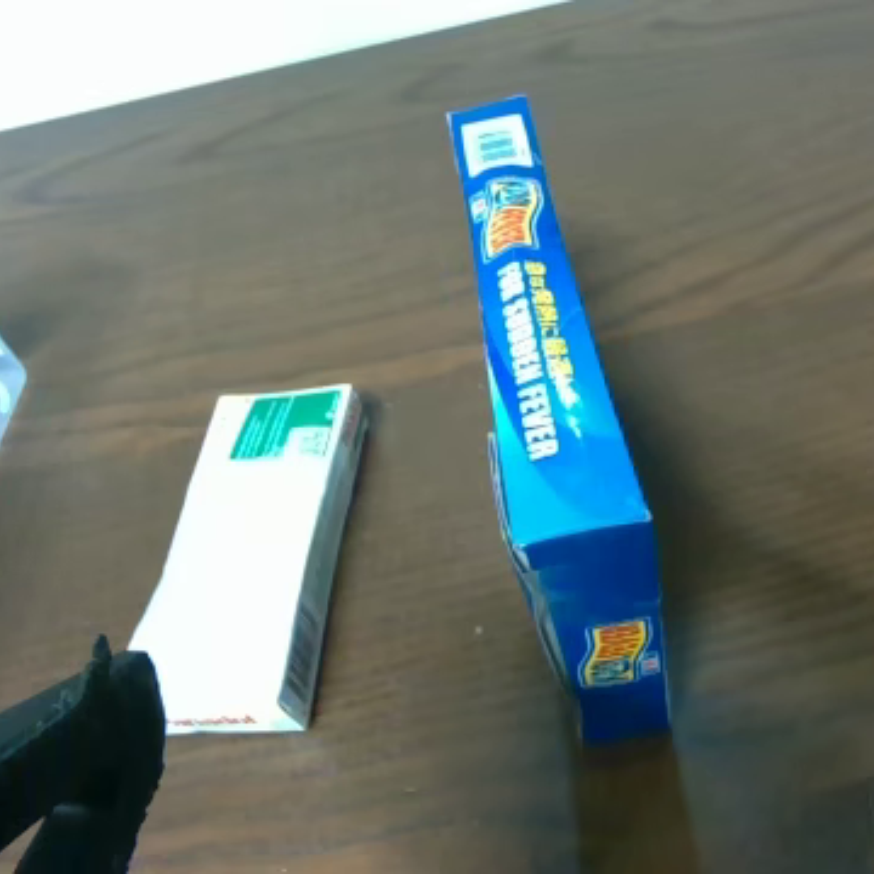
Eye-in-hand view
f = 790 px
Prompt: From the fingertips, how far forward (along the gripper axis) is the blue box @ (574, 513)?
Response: 0.052 m

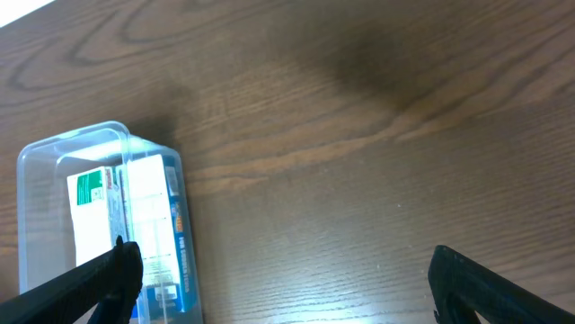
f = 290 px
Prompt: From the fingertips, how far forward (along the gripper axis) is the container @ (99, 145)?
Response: 0.205 m

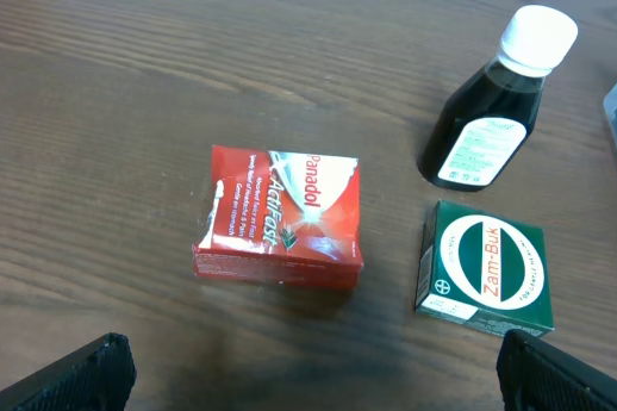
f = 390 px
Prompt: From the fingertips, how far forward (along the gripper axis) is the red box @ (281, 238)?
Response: 0.096 m

